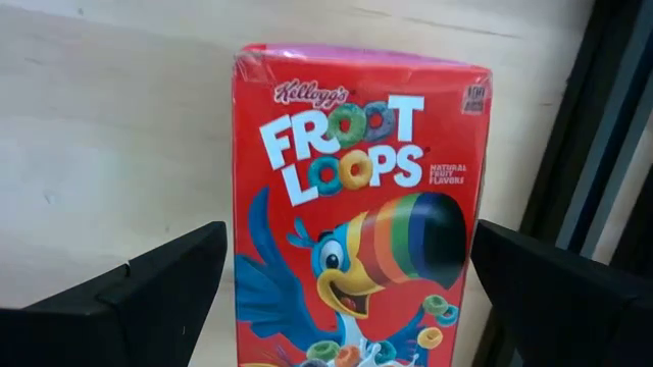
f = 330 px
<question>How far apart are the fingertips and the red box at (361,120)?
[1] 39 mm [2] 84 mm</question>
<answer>[1]</answer>
